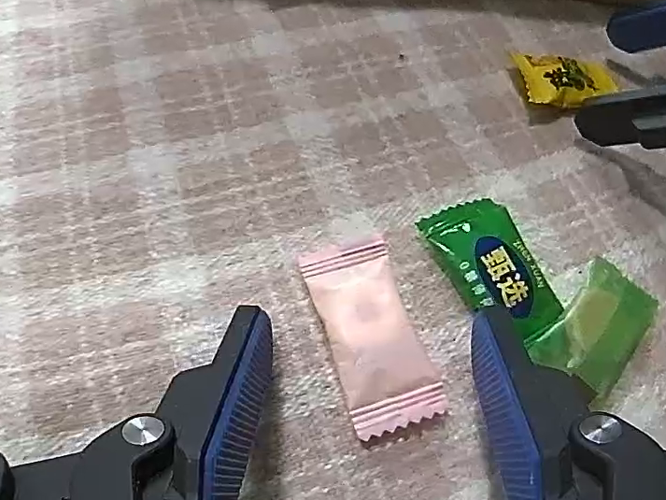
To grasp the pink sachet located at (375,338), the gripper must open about 0.8 inches.
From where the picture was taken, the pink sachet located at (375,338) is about 5.1 inches away.
